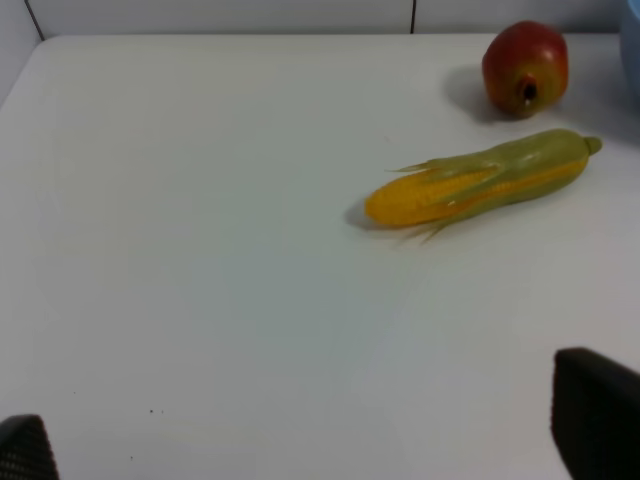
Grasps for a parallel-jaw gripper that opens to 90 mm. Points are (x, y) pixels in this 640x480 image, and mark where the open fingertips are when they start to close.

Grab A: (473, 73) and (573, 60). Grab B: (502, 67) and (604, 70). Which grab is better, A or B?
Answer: A

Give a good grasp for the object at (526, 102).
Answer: [[474, 68], [575, 69]]

